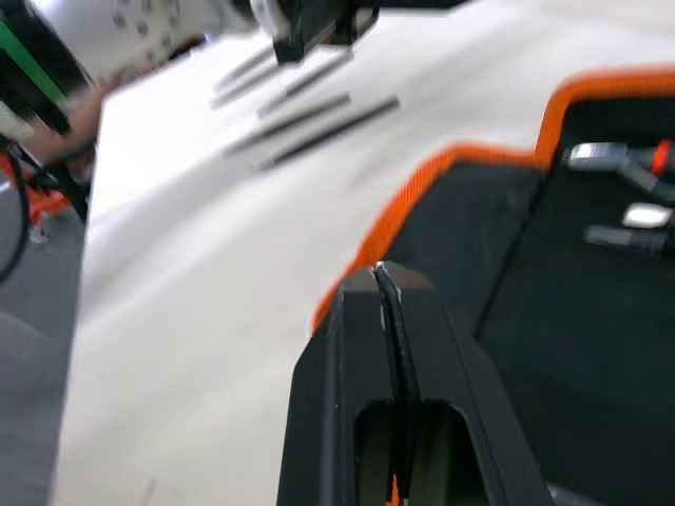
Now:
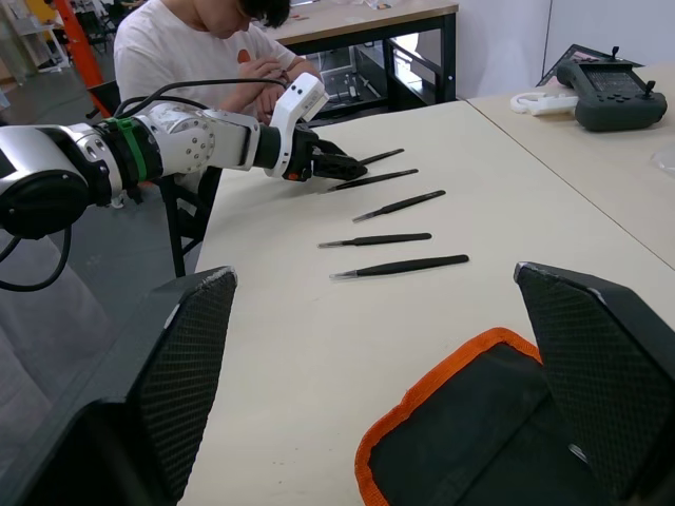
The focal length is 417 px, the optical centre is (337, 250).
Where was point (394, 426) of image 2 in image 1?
hidden
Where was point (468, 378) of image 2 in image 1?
[435, 204]
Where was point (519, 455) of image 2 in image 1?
[527, 266]
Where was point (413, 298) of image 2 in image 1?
[346, 161]
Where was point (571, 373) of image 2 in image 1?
on the gripper
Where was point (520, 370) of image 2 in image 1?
[495, 175]
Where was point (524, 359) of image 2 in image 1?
[496, 163]
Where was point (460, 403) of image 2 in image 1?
[434, 236]
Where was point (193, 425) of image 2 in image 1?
on the gripper
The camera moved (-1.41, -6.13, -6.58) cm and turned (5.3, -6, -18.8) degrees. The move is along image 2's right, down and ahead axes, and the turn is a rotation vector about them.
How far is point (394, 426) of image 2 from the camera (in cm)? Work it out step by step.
Same point in image 1: hidden, so can't triangulate
Depth by eye ~ 22.7 cm
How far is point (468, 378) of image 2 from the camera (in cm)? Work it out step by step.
Same point in image 1: (435, 204)
Lens distortion: small
Corrected for the turn = (435, 204) rotated by (-5.3, 6, 18.8) degrees = (485, 283)
Parallax in y = 283 - 378 = -95 px
Pixels from centre = 283 - 250 = 33 px
Depth = (focal length * move down - pixels from centre * move ahead) / parallax = (417 * (-6.13) - 33 * (-6.58)) / (-95) = (-2556.21 - (-217.14)) / (-95) = -2339.07 / (-95) = 24.6 cm
